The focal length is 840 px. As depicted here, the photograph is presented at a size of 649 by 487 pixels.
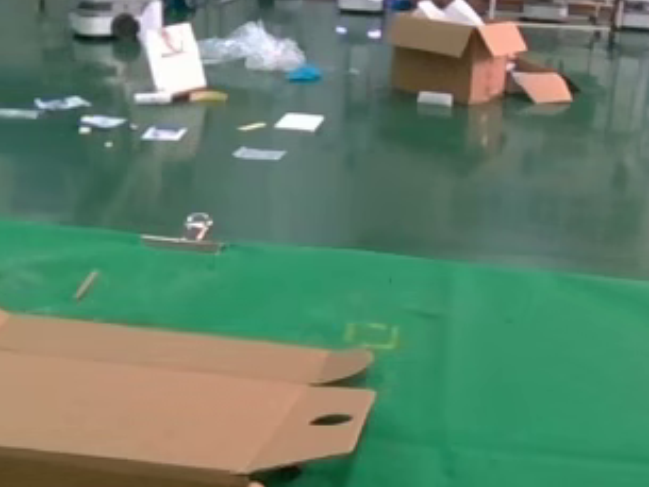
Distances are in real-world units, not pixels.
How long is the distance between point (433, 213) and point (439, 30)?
4.997 ft

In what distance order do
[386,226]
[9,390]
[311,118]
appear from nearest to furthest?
1. [9,390]
2. [386,226]
3. [311,118]

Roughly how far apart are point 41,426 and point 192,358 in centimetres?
15.3

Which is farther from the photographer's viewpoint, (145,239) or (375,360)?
(145,239)

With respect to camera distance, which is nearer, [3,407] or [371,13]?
[3,407]

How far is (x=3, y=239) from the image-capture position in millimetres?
775

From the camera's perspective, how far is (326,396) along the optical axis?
1.716 ft

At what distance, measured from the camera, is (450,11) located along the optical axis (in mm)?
4260

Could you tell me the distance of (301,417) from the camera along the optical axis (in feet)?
1.582

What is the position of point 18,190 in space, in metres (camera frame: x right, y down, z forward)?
(-1.056, -0.183, 3.002)

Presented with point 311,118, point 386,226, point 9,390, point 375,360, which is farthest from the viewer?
point 311,118

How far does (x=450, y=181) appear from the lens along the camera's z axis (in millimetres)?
3201

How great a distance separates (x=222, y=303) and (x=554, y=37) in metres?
5.232

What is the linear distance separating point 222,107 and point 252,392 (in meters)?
3.559

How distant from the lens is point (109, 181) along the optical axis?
311.1 centimetres

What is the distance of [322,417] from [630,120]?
150.40 inches

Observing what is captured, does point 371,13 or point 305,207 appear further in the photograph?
point 371,13

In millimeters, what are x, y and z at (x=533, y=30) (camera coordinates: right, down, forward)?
(1407, -1435, 5540)

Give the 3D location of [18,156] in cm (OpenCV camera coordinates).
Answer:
(-115.9, -33.1, 329.8)

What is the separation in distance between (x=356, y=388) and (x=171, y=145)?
3.028m

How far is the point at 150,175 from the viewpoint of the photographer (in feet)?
10.417

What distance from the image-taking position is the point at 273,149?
347.2 centimetres

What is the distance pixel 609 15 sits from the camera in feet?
17.980
